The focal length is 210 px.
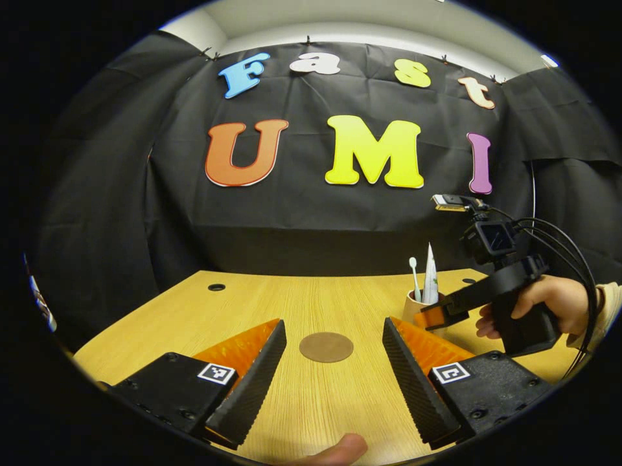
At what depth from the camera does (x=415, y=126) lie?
610 millimetres

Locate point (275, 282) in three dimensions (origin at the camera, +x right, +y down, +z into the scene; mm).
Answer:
(-104, 160, 573)

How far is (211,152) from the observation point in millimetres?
601

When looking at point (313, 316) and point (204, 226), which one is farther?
point (204, 226)

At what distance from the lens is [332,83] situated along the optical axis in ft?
1.994

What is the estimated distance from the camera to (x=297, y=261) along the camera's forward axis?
64.1 centimetres

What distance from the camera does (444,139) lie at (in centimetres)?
60.8

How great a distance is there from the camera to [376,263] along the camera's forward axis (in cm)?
64.7

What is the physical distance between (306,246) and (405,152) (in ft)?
1.637

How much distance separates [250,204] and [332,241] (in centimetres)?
28.6

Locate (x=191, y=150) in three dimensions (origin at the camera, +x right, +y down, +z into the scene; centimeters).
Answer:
(-42.4, -32.2, 57.9)

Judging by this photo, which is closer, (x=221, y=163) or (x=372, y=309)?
(x=372, y=309)

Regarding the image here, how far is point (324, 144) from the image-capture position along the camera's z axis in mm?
625

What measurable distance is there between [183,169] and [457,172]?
3.244ft

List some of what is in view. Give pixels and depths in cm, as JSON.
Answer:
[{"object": "round coaster", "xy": [326, 346], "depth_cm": 28.1}]

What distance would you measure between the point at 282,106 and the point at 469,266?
3.309 ft

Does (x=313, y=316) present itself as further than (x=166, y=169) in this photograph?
No

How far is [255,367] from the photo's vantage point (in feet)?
0.269
